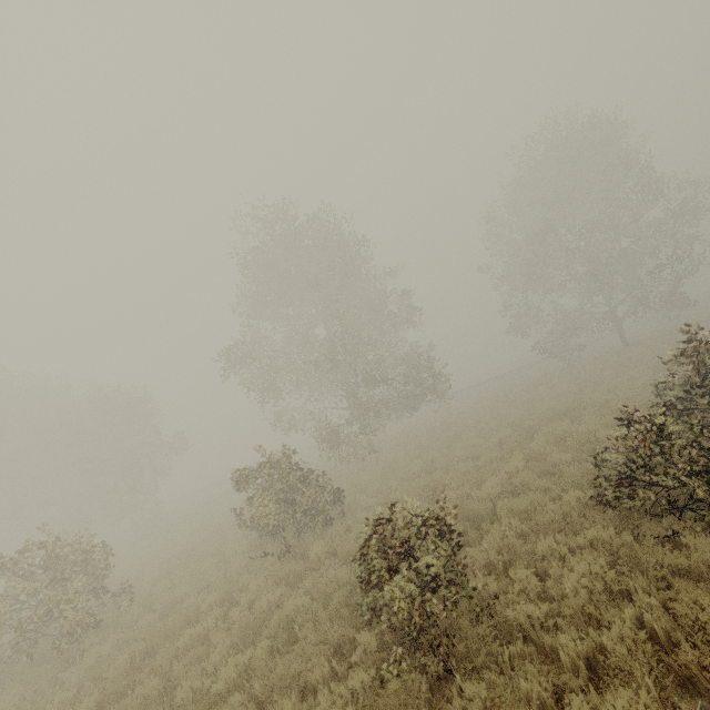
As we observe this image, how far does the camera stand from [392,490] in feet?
44.6

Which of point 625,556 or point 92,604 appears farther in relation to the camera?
point 92,604

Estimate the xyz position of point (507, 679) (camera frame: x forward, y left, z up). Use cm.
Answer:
(463, -199, -423)

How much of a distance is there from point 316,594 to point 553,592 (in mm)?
4737

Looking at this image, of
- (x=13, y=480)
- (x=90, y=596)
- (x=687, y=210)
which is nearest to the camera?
(x=90, y=596)

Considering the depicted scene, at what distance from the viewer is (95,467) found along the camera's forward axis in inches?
998

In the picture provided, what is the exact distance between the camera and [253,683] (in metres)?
5.93

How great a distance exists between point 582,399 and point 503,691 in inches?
570

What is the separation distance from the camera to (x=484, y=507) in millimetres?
8820

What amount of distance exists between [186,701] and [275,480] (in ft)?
19.0

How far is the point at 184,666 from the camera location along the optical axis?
7348mm

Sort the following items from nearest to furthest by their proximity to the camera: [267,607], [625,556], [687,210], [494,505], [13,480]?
[625,556], [267,607], [494,505], [687,210], [13,480]

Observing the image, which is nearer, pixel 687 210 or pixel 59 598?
pixel 59 598

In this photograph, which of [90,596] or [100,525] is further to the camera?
[100,525]

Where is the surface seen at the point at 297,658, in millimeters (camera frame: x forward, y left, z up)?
(6078, 978, -5195)

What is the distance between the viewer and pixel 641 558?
5281mm

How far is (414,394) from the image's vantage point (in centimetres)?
2275

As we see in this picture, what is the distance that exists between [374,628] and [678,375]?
846 centimetres

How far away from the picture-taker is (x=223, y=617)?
903 centimetres

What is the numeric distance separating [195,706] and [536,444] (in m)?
11.3

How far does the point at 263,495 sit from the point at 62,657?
6.33 meters

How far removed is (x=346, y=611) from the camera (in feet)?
20.7

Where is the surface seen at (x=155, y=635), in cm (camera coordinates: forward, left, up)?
(912, 511, -719)
